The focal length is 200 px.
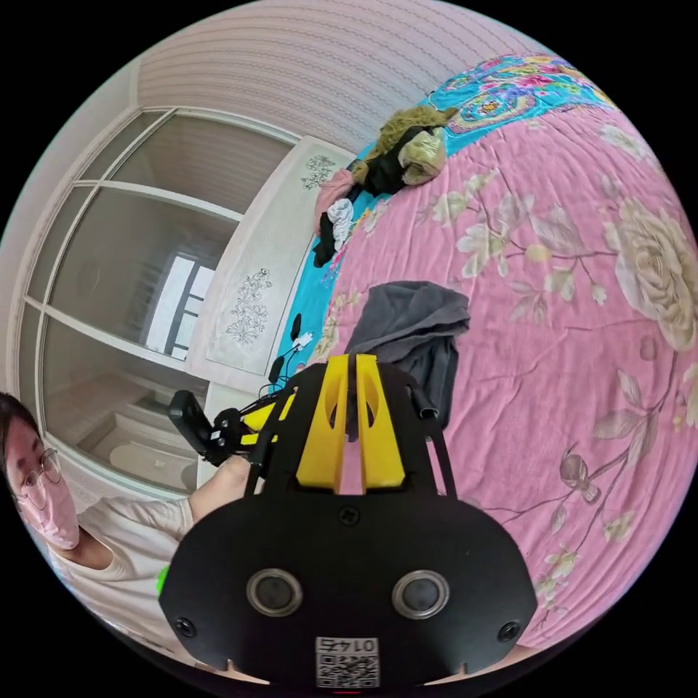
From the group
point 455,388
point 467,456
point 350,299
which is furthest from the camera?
point 350,299

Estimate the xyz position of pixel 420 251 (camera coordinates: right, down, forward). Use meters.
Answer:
(0.118, -0.172, 0.302)

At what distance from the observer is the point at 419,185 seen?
1.166 ft

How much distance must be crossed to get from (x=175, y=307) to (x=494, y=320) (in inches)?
47.54

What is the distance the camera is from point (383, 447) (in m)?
0.067

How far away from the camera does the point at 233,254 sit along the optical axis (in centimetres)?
81.2

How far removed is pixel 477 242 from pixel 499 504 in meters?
0.295

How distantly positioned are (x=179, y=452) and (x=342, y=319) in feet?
4.024

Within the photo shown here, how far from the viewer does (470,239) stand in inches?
8.73

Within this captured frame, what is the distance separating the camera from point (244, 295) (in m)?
0.846

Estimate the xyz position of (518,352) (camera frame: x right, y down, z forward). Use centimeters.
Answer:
(16.0, -0.2, 15.3)

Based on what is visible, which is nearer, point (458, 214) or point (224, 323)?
point (458, 214)

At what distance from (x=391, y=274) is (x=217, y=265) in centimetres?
95.5

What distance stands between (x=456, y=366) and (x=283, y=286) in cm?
90.1

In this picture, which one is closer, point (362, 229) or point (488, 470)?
point (488, 470)

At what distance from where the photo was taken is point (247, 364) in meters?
0.868

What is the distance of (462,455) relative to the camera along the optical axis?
168 mm

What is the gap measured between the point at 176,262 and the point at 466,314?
1.261m

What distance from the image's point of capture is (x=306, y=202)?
3.034 feet

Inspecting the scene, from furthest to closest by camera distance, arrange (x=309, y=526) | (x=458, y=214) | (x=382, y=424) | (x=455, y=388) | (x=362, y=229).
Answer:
(x=362, y=229), (x=458, y=214), (x=455, y=388), (x=382, y=424), (x=309, y=526)

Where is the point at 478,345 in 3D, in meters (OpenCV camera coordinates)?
(0.137, -0.010, 0.191)

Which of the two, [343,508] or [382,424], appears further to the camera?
[382,424]

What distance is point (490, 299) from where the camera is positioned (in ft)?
0.620
